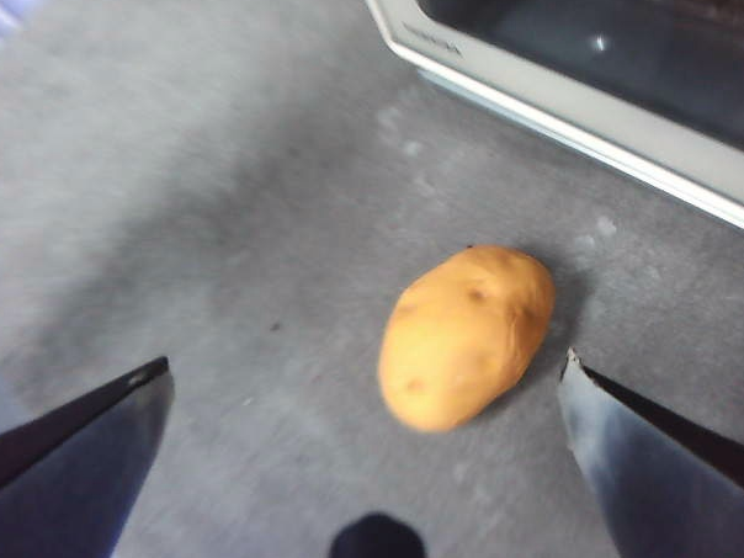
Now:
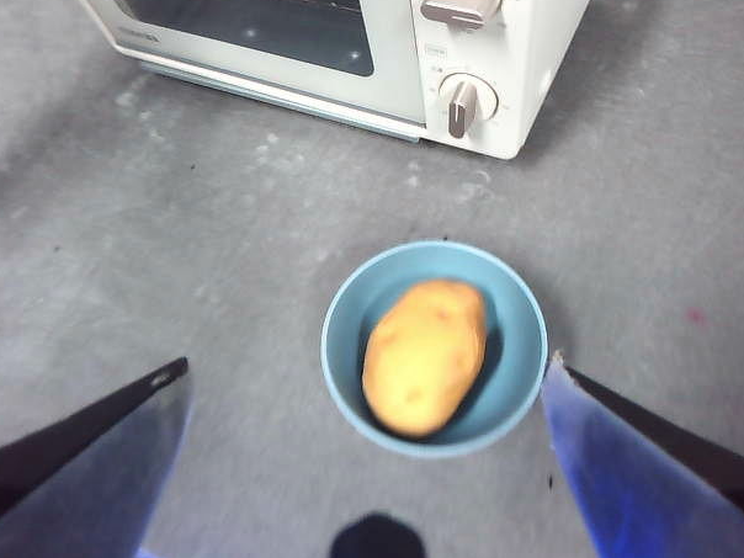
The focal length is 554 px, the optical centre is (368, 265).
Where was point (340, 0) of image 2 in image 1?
out of view
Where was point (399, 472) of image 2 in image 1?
out of view
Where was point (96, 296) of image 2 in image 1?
[317, 419]
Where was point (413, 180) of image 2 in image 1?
out of view
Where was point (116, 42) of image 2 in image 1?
[391, 37]
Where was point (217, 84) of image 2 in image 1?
[533, 127]
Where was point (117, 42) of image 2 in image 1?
[393, 38]
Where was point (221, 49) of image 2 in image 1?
[569, 90]
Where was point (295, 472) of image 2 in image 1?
out of view
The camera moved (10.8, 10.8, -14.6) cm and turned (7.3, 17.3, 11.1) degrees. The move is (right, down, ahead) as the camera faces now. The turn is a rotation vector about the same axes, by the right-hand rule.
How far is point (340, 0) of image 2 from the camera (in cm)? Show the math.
Same point in image 1: out of view, so can't triangulate
Depth by eye ~ 32.0 cm
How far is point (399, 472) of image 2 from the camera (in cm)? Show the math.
Same point in image 1: out of view, so can't triangulate
Depth by eye ~ 32.5 cm
